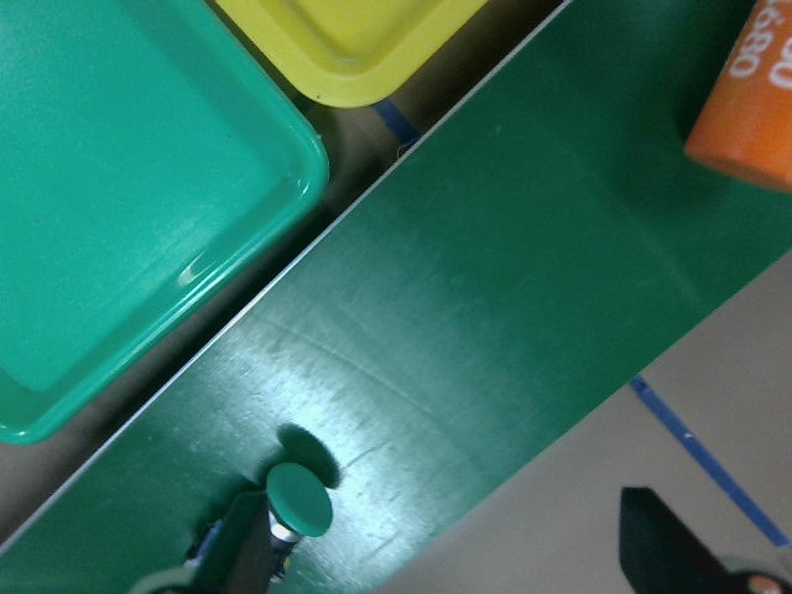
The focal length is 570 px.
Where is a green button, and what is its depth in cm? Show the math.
Position in the image: (301, 504)
Opposite edges: (270, 470), (327, 527)
Span in the image = √((327 - 270)² + (527 - 470)²) = 81 px
Actual span ≈ 3.9 cm
Distance = focal length · actual span / span in the image = 570 · 3.9 / 81 = 27.4 cm
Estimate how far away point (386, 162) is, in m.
0.313
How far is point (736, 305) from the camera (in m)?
0.340
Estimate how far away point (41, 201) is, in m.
0.308
